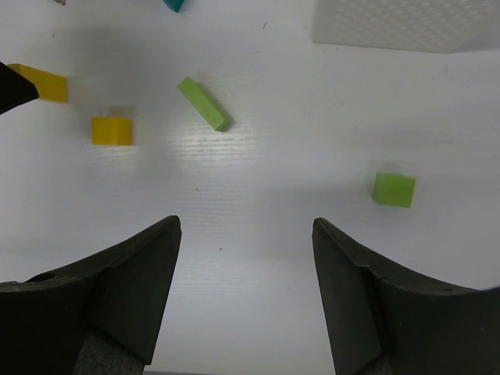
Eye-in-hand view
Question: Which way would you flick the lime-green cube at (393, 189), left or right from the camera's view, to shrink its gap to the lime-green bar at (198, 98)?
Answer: left

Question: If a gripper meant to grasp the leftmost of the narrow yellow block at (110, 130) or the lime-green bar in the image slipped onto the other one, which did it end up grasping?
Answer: the lime-green bar

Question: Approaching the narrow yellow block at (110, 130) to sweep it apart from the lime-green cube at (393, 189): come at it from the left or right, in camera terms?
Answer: right

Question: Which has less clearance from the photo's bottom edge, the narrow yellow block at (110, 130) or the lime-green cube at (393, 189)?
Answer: the lime-green cube

